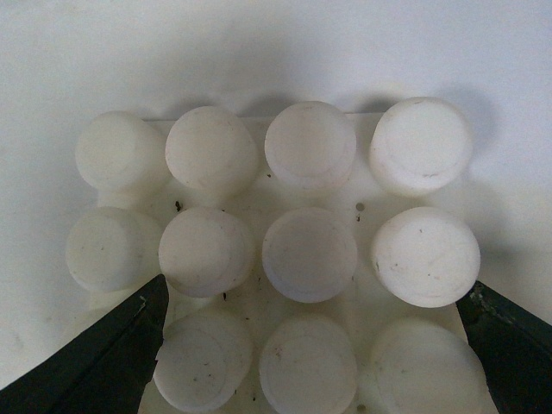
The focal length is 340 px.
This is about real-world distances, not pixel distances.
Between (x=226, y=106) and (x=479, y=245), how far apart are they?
0.102 m

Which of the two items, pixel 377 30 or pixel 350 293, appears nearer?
pixel 350 293

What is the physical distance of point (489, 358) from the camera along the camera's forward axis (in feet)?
0.282

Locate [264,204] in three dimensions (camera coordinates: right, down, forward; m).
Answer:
(-0.004, -0.002, 0.110)

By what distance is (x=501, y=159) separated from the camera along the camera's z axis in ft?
0.369

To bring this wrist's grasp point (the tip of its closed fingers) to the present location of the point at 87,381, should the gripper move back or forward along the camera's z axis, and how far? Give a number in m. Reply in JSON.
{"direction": "back", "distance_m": 0.033}

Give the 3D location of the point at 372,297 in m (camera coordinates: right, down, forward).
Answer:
(0.028, 0.025, 0.102)

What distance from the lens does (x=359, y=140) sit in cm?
10.7

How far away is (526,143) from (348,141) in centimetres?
6.7

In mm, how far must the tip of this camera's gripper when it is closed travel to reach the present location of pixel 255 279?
16

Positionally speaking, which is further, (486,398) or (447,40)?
(447,40)

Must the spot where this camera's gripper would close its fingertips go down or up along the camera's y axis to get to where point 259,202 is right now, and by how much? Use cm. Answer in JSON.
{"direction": "up", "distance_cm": 2.5}

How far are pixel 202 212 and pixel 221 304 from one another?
3.2 centimetres

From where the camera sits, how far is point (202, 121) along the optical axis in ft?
0.321

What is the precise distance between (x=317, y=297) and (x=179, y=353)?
0.039 meters

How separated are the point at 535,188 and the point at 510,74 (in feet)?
0.129

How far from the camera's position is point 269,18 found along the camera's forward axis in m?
0.132

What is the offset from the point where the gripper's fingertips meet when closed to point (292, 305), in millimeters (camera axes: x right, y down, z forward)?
(-3, 6, 5)

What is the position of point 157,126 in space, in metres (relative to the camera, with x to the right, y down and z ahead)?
(-0.041, -0.029, 0.118)

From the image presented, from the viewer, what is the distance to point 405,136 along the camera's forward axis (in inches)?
3.53

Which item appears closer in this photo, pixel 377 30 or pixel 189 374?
pixel 189 374

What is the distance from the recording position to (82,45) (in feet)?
0.484

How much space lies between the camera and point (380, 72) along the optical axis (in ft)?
0.402

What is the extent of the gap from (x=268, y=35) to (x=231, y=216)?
7.8 cm

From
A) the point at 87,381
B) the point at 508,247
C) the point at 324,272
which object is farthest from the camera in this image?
the point at 508,247

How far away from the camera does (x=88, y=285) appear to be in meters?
0.099

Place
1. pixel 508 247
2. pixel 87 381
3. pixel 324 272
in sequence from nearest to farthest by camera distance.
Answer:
pixel 87 381
pixel 324 272
pixel 508 247
